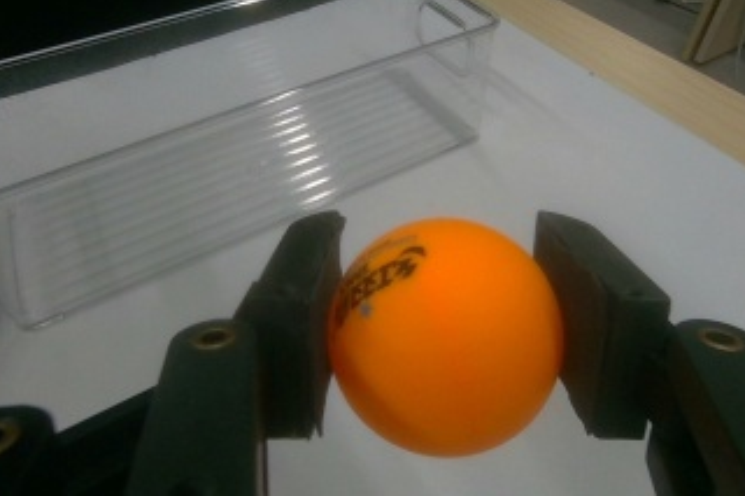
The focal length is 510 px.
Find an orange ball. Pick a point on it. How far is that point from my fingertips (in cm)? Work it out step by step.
Where the fingertips would meet: at (432, 246), depth ~ 11.2 cm
Orange ball: at (445, 338), depth ~ 7.0 cm
Forward = object depth - fingertip depth = 7.0 - 11.2 = -4.2 cm
Right of the fingertips ~ -0.1 cm
Down from the fingertips ~ 1.0 cm
Straight-line distance = sqrt(forward**2 + right**2 + down**2) = sqrt((-4.2)**2 + (-0.1)**2 + 1.0**2) = 4.3 cm
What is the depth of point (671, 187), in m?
0.272
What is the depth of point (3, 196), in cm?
17.5
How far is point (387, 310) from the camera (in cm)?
7.2
